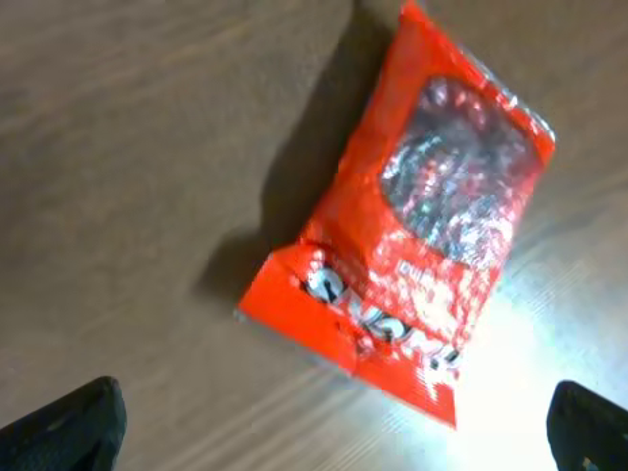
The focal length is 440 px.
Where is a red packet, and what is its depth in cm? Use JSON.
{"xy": [406, 223], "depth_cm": 18.4}
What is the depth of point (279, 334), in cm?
20.1
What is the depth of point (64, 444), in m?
0.075
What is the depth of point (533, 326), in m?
0.263
